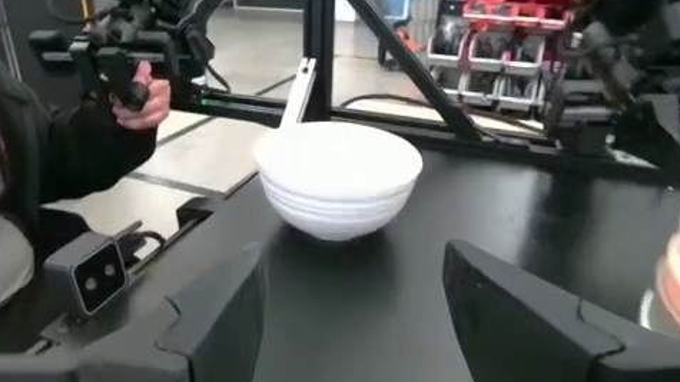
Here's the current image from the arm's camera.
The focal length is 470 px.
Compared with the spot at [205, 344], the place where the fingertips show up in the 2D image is higher.
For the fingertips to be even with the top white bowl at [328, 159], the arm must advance 13.1 inches.
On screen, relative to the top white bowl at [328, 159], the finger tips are lower.
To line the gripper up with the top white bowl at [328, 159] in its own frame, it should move 0.3 inches right and 3.2 inches down.
